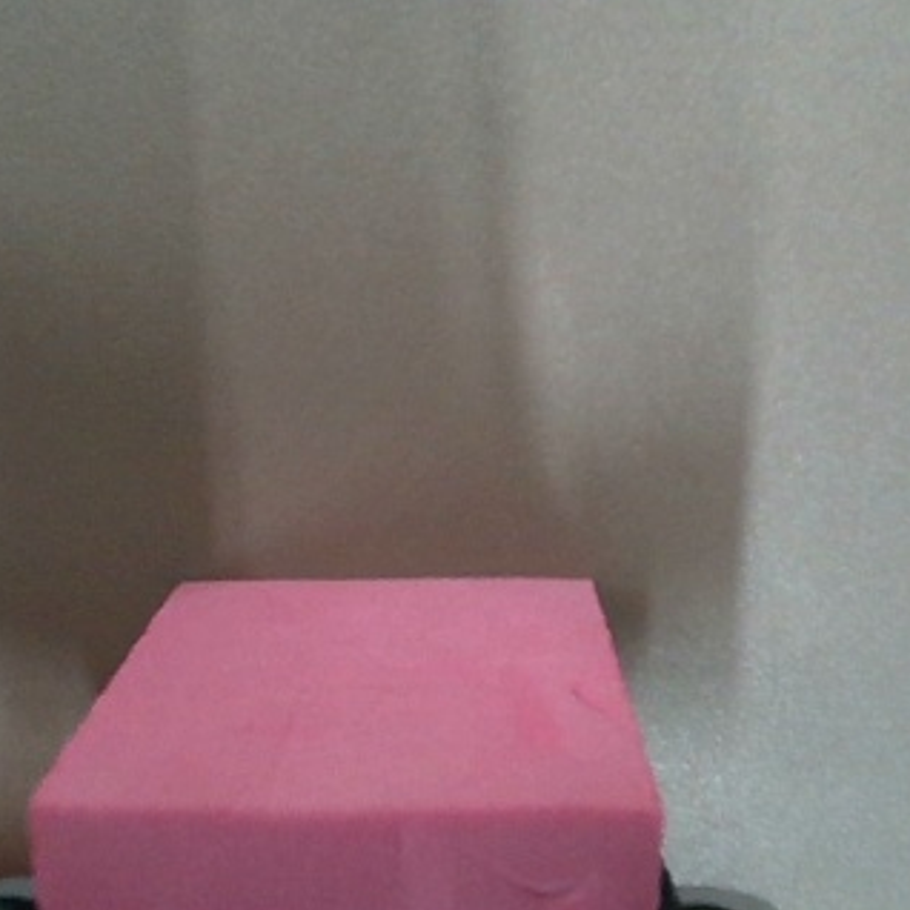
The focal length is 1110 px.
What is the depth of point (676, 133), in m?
0.142
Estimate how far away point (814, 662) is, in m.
0.159
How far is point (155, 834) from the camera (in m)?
0.104
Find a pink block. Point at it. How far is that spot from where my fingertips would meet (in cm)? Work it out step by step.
Where the fingertips would meet: pixel (377, 863), depth ≈ 16.4 cm
Pink block: pixel (344, 831), depth ≈ 10.3 cm
Ahead = object depth - fingertip depth = 10.3 - 16.4 = -6.1 cm
Right of the fingertips ≈ 0.1 cm
Down from the fingertips ≈ -2.6 cm
Straight-line distance = √(ahead² + right² + down²) = √((-6.1)² + 0.1² + (-2.6)²) = 6.6 cm
